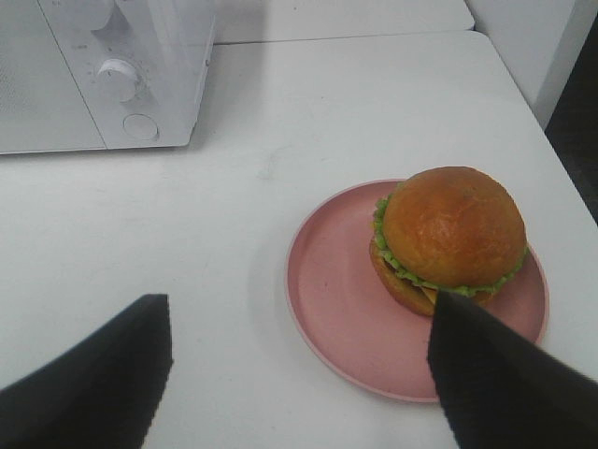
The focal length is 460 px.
[INFO] approach-axis distance from the gripper tips to the burger at pixel [450, 238]: 18.7 centimetres
[INFO] the burger at pixel [450, 238] lateral side relative to the gripper: right
[INFO] the round pink plate at pixel [341, 291] L/R of the fingertips: right
